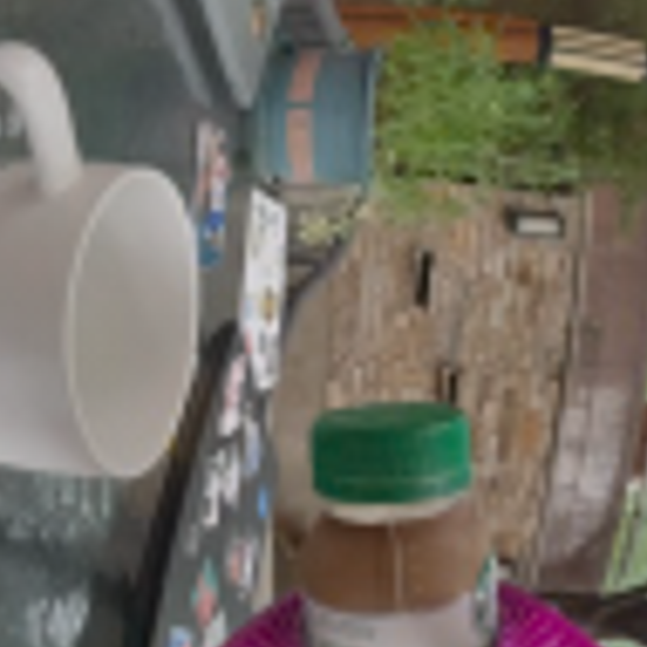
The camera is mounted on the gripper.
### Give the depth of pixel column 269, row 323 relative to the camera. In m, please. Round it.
~0.68 m

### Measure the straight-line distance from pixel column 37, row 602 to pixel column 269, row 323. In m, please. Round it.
~0.47 m

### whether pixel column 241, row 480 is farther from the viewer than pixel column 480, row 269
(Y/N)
N

